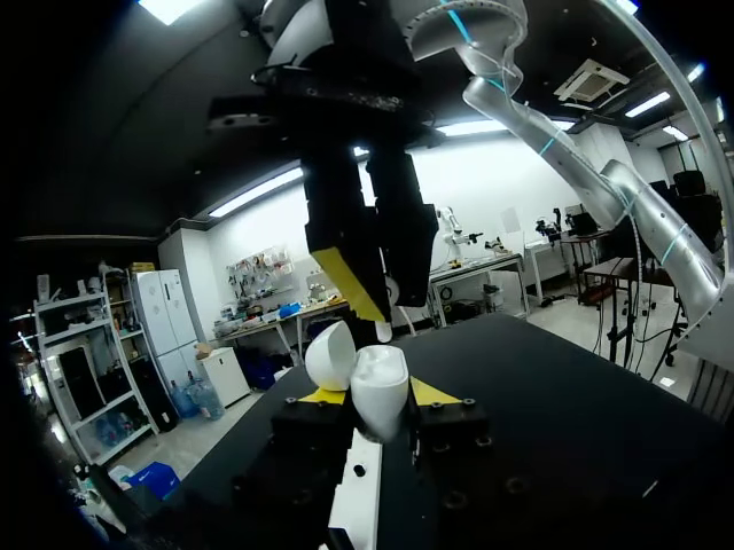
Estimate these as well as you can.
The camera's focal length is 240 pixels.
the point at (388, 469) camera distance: 0.23 meters
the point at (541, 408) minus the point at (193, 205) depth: -2.53 meters
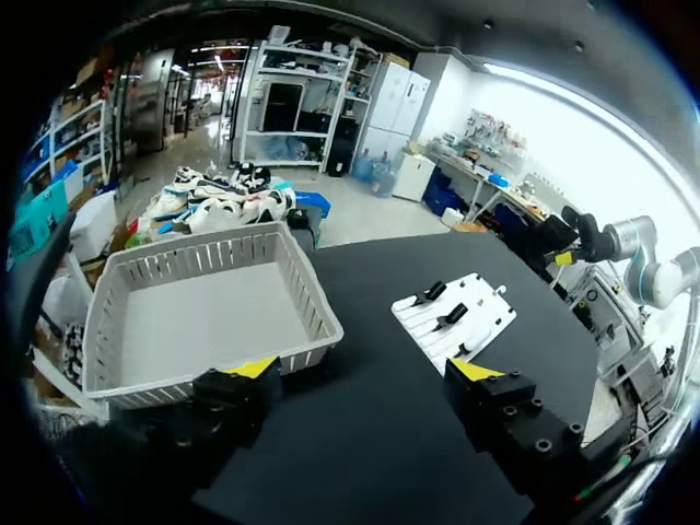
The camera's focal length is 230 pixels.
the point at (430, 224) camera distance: 2.63 meters
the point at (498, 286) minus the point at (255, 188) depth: -0.46 meters
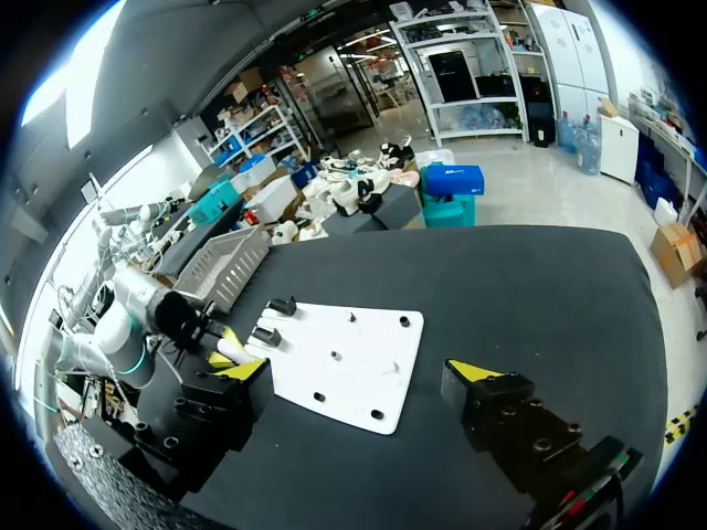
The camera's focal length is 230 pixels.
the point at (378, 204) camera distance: 0.77 meters
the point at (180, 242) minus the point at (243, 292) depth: 1.09 meters
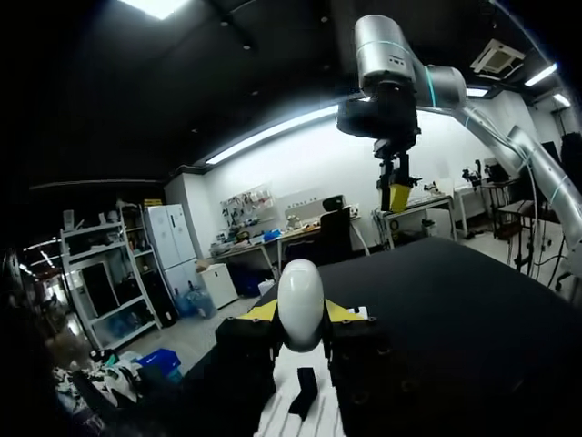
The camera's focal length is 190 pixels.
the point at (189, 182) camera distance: 3.37 meters
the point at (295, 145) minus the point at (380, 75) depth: 3.02 meters
